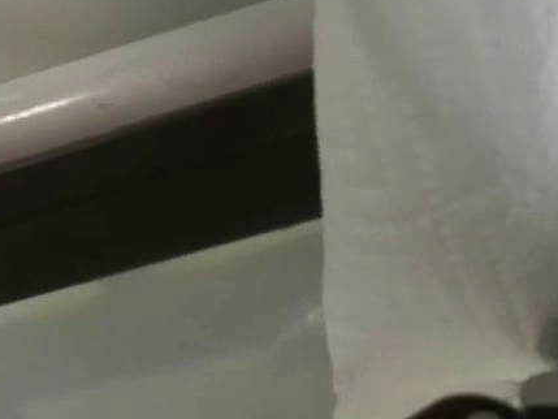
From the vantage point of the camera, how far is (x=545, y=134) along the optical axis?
15.1 centimetres

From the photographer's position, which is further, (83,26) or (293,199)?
(83,26)

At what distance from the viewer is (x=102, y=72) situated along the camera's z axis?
204 mm

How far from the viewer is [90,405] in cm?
25.9

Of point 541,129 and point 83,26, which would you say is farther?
point 83,26

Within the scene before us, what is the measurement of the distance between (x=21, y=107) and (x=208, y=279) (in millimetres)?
59

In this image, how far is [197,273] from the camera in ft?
0.787

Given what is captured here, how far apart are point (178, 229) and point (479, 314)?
56mm

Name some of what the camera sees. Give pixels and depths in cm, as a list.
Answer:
- towel (458, 111): 15.5 cm

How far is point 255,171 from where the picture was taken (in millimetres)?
170

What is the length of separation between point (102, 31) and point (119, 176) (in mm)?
71

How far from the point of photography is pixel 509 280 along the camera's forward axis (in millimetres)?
162

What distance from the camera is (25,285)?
18.8 centimetres

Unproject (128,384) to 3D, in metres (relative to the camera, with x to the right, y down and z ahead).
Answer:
(-0.038, 0.045, 0.255)

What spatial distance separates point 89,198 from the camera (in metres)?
0.178

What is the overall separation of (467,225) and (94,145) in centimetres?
6.7

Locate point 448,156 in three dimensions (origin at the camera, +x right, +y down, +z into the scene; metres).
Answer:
(0.028, -0.009, 0.158)
